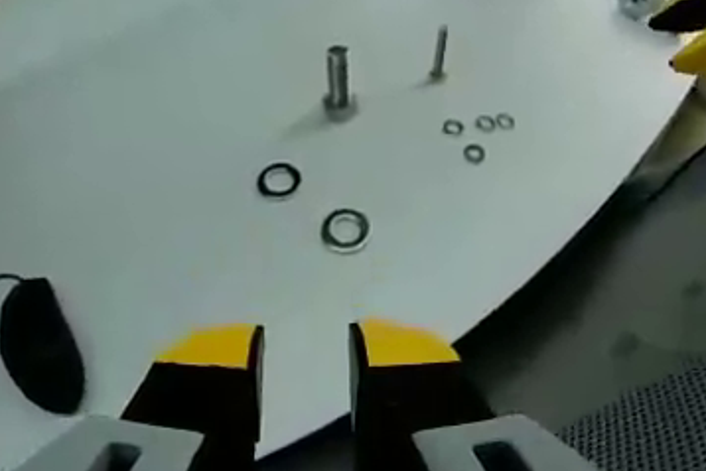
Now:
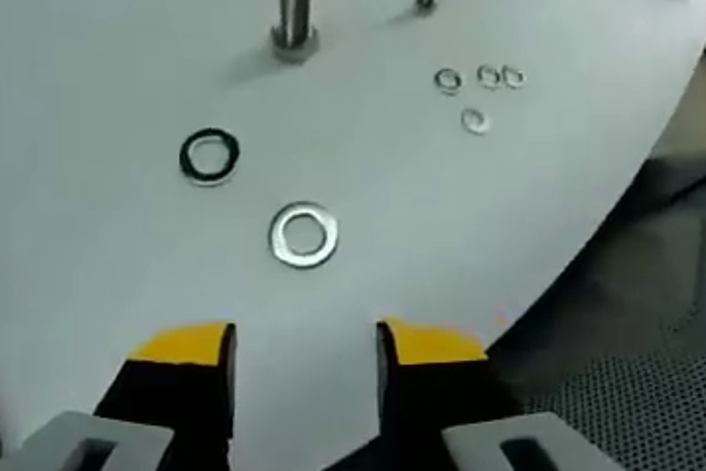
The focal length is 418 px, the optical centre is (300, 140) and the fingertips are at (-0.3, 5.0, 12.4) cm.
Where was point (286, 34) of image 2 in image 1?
[333, 98]
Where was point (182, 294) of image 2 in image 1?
[253, 275]
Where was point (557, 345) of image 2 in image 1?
[547, 328]
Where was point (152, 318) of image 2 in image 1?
[227, 300]
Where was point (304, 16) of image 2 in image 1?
[344, 85]
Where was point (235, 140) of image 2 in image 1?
[297, 171]
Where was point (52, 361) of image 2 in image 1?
[144, 327]
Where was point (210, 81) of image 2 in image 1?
[277, 133]
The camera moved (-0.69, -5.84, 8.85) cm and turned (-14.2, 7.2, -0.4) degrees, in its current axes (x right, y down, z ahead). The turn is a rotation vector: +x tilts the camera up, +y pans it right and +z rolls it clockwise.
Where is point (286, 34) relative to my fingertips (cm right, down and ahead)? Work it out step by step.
In image 1: (333, 98)
Lens distortion: small
Corrected for the turn = (333, 98) rotated by (14.2, -7.2, 0.4) degrees = (281, -11)
Parallax in y = -11 - 34 = -45 px
Pixels from centre = -11 - 140 = -151 px
Depth = (focal length * move down - pixels from centre * move ahead) / parallax = (418 * (-5.84) - (-151) * 8.85) / (-45) = (-2441.12 - (-1336.35)) / (-45) = -1104.77 / (-45) = 24.6 cm
Right of the camera = (x - centre x) * depth / focal length = (286 - 300) * 24.6 / 418 = -0.8 cm
Down from the camera = (y - centre y) * depth / focal length = (34 - 140) * 24.6 / 418 = -6.2 cm
Offset = (right, down, depth) - fingertips = (-0.8, -6.2, 24.6) - (-0.3, 5.0, 12.4) = (-0.5, -11.2, 12.2) cm
If I closed now, would that point be between the fingertips? no
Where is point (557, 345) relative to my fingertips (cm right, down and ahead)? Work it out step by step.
In image 1: (547, 328)
Lens distortion: too large to triangulate
Depth: about 19.1 cm
Right of the camera: about 15.2 cm
Down from the camera: about 12.1 cm
Offset = (right, down, depth) - fingertips = (15.2, 12.1, 19.1) - (-0.3, 5.0, 12.4) = (15.5, 7.1, 6.7) cm
If I closed now, would that point be between the fingertips? no
